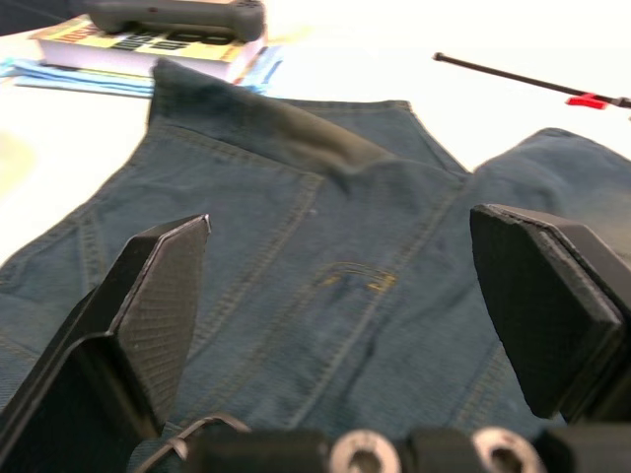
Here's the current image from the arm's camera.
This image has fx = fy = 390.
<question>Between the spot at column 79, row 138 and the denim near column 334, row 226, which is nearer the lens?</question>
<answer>denim near column 334, row 226</answer>
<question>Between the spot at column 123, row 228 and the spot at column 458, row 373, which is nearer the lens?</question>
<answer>spot at column 458, row 373</answer>
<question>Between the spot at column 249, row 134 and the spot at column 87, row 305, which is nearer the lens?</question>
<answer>spot at column 87, row 305</answer>
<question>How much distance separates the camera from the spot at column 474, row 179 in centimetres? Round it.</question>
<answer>31</answer>
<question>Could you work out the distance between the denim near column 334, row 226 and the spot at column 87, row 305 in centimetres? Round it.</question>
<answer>21</answer>
